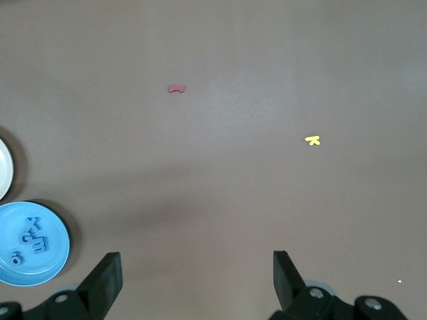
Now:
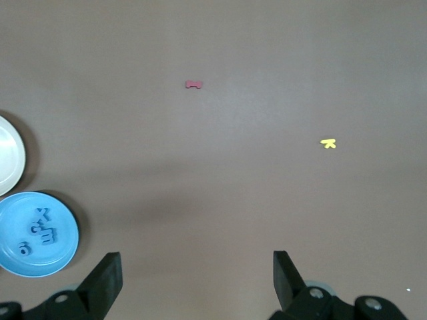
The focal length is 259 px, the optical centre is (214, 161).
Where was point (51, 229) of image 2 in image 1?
[42, 237]
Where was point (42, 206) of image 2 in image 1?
[32, 215]
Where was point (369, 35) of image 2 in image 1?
[348, 32]
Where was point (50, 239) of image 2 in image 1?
[41, 248]
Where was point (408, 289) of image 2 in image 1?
[399, 281]
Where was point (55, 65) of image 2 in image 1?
[38, 75]
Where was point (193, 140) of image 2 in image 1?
[178, 143]
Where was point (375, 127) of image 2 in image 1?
[358, 122]
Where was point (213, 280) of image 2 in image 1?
[206, 281]
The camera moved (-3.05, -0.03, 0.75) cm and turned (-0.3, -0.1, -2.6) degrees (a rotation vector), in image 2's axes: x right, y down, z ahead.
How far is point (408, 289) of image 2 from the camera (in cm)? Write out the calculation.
In image 1: (399, 281)
Lens distortion: small
With the camera's turn undone = (399, 281) rotated by (0.3, 0.1, 2.6) degrees = (394, 288)
Disparity in x = 394 - 408 = -14 px
Pixels from centre = 394 - 214 = 180 px
Depth = (focal length · move right - pixels from centre · move ahead) / disparity = (259 · (-3.05) - 180 · 0.75) / (-14) = (-789.95 - 135) / (-14) = -924.95 / (-14) = 66.1 cm
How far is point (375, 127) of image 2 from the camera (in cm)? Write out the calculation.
In image 1: (358, 122)
Lens distortion: small
With the camera's turn undone = (358, 122) rotated by (0.3, 0.1, 2.6) degrees = (360, 127)
Disparity in x = 360 - 375 = -15 px
Pixels from centre = 360 - 214 = 146 px
Depth = (focal length · move right - pixels from centre · move ahead) / disparity = (259 · (-3.05) - 146 · 0.75) / (-15) = (-789.95 - 109.5) / (-15) = -899.45 / (-15) = 60.0 cm
